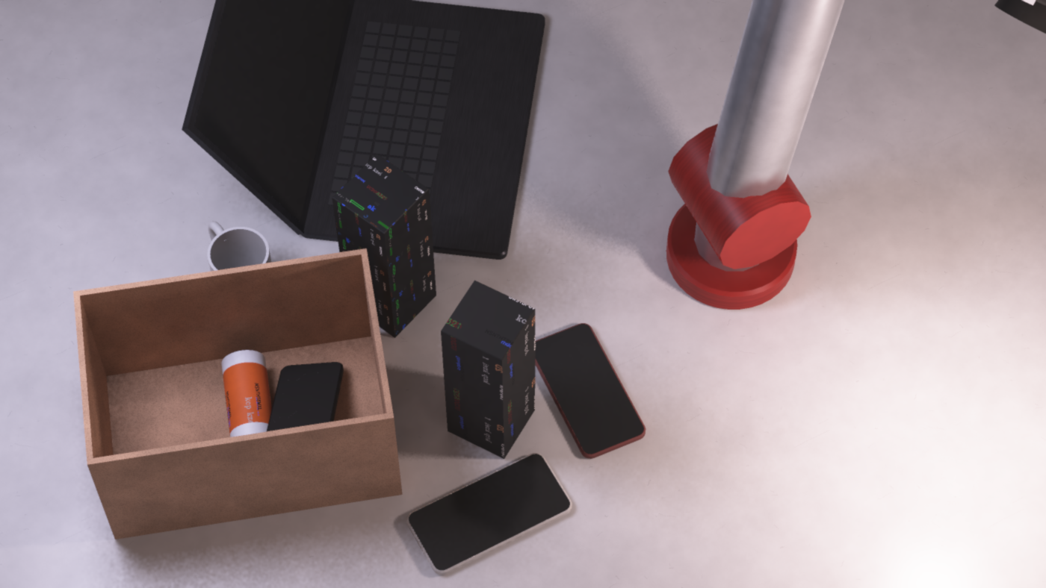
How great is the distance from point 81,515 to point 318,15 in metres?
0.65

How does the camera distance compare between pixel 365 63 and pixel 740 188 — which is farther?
pixel 365 63

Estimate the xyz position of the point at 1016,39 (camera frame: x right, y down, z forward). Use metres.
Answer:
(0.584, -0.301, 2.646)

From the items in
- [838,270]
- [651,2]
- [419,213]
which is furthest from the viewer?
[651,2]

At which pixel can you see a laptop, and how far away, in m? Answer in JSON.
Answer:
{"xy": [367, 98], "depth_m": 2.590}

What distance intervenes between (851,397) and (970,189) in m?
0.31

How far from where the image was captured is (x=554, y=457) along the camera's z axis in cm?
235.9

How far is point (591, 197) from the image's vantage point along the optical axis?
8.305ft

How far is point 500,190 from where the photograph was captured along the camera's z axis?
8.274 feet

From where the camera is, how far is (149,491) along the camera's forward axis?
2.23 metres

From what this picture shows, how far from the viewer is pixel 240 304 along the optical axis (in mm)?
2333

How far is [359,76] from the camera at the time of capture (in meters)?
2.60

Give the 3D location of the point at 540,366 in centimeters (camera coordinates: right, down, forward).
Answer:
(1.9, 7.8, 240.7)

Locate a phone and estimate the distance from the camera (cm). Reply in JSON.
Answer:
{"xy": [587, 391], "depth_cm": 239.1}

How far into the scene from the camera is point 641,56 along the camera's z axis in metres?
2.63

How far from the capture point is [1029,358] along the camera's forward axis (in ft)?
7.94

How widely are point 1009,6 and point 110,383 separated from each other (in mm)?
1029

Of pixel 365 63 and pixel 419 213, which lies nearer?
pixel 419 213

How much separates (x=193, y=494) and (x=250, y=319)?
8.24 inches
